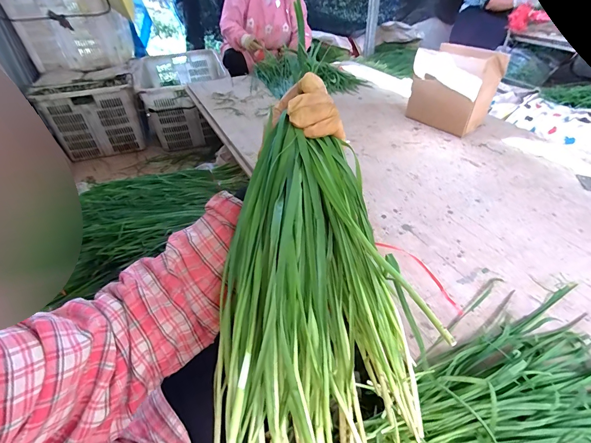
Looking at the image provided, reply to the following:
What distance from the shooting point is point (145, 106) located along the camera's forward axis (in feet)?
5.19

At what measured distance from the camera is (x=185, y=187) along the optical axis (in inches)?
39.90

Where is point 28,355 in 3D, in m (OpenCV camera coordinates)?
(-0.174, 0.088, 0.208)

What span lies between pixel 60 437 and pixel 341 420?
229mm

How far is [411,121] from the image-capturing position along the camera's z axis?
1.10 metres

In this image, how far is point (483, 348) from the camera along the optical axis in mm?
460

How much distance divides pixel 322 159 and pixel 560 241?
2.040ft

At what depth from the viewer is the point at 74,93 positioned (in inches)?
57.17

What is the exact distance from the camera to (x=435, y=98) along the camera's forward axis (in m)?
1.04

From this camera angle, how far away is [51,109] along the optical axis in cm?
147.1

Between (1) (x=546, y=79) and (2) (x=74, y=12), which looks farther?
(1) (x=546, y=79)

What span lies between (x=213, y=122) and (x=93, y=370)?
3.197 feet

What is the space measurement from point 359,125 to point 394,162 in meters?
0.25

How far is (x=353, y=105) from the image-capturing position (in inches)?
49.00

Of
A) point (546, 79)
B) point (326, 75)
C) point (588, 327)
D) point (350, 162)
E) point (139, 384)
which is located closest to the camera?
point (139, 384)

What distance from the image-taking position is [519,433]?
369mm

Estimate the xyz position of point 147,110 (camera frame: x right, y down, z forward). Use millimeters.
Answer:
(-741, -556, 1595)

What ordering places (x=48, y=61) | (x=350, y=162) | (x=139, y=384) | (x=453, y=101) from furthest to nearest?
(x=48, y=61) → (x=453, y=101) → (x=350, y=162) → (x=139, y=384)

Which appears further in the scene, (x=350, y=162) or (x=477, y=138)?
(x=477, y=138)

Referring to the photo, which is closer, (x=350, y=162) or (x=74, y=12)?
(x=350, y=162)

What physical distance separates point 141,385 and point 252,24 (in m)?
1.84

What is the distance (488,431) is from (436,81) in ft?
3.20

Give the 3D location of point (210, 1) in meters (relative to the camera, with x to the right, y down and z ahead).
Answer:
(-0.586, -1.522, 2.201)
